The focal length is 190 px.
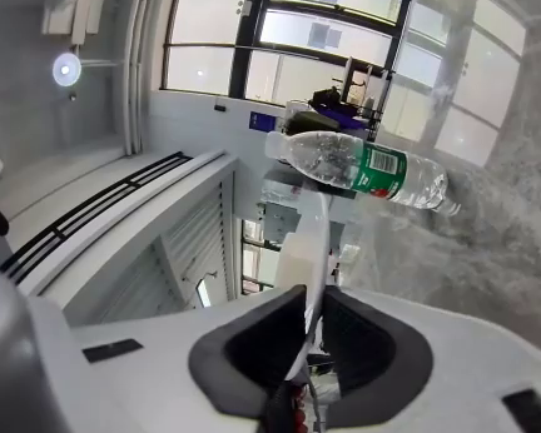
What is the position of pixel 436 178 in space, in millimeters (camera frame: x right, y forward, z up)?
(198, 170, 43)

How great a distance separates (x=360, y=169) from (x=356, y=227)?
0.409 m

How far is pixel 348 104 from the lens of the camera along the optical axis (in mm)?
2440

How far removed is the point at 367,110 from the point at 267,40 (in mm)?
2216

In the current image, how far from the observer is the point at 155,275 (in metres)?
2.765

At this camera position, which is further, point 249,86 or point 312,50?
point 249,86

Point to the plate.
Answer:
(313,243)

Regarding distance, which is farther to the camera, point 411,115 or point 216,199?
point 216,199

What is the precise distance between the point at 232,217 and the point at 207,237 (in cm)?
78.7

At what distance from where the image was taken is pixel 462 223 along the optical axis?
137mm

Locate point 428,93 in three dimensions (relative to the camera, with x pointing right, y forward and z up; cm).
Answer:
(27.1, 21.8, 21.8)

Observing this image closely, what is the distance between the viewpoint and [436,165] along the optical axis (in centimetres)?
17.3

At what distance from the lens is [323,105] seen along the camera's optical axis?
99.77 inches

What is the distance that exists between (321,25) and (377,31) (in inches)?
38.43

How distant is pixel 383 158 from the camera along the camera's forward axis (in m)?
0.178

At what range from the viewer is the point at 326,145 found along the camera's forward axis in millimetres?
194

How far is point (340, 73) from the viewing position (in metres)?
2.576

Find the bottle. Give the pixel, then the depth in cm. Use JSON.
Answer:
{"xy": [361, 165], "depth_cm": 18.4}

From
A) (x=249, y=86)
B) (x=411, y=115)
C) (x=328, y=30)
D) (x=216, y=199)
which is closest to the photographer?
(x=411, y=115)
